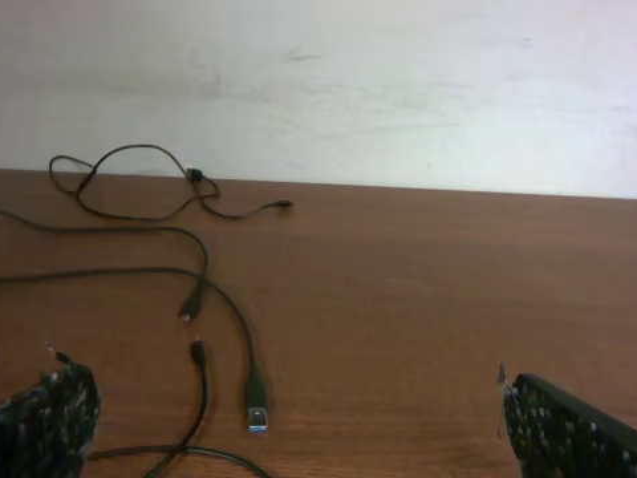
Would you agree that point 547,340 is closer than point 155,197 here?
Yes

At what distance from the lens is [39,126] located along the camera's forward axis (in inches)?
23.86

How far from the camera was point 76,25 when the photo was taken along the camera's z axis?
0.54 meters

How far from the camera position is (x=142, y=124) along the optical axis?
599 millimetres

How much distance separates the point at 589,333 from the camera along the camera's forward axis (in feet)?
1.22

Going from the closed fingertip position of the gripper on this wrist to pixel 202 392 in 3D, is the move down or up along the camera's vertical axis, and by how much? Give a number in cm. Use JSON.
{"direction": "down", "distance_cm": 7.4}

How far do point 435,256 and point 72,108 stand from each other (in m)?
0.53

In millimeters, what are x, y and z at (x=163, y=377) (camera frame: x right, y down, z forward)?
(-113, 101, 312)

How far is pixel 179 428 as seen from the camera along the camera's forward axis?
27.6 cm

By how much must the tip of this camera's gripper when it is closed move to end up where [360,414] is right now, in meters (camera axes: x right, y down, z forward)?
(0.031, 0.085, 0.196)

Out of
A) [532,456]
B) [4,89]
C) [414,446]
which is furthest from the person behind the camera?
[4,89]

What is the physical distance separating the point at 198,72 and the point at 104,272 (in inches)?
11.55

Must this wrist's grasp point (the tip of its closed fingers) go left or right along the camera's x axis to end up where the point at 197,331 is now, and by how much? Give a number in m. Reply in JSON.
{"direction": "left", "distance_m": 0.098}

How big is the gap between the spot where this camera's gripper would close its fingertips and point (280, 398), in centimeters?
22.1

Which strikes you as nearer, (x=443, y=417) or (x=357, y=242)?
(x=443, y=417)

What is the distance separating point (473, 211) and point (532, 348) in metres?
0.25

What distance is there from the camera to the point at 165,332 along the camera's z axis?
35.1 centimetres

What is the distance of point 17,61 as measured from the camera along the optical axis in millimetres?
562

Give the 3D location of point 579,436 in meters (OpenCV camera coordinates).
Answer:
(0.045, 0.034, 0.074)

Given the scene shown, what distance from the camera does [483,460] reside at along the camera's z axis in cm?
26.7

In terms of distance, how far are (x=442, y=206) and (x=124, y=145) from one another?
1.499 feet

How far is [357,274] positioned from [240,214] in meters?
0.18

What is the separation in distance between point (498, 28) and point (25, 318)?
0.59m

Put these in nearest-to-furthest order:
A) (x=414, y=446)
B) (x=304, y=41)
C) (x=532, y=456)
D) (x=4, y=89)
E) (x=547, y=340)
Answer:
(x=532, y=456) < (x=414, y=446) < (x=547, y=340) < (x=304, y=41) < (x=4, y=89)

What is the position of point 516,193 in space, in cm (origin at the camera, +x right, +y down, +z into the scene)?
(28.7, -6.6, 62.6)

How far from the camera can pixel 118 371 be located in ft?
1.03

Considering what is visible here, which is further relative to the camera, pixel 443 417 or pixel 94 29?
pixel 94 29
